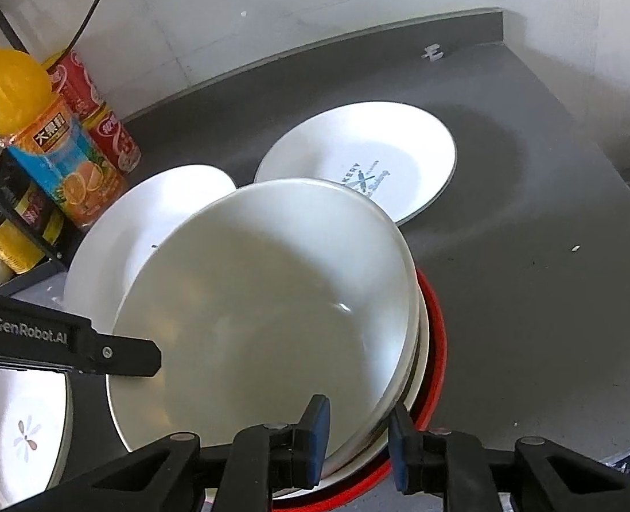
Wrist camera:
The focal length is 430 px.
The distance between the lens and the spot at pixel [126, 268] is 0.419m.
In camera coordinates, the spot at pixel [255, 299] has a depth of 0.220m.
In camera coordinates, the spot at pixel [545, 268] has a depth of 0.280m.
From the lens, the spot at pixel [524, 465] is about 0.070m away.
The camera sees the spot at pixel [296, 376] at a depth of 0.200m.
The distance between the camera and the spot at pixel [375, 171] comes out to 0.383m.
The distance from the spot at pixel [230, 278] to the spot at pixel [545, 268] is 0.221m.
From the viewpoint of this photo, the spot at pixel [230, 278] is 0.217m away.
